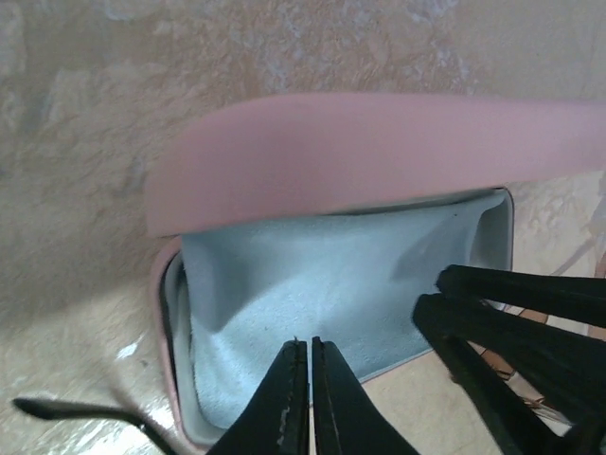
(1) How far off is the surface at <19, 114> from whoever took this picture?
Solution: 3.5 in, roughly.
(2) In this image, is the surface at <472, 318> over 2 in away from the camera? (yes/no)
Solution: yes
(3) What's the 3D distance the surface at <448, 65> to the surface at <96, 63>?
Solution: Around 5.5 in, point to point.
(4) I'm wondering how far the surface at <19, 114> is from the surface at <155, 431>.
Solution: Somewhere around 4.0 in.
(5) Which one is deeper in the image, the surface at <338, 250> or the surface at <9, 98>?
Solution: The surface at <338, 250>, by depth.
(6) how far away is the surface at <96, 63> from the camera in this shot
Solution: Its depth is about 3.8 in.
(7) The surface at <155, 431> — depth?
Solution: 4.7 in.
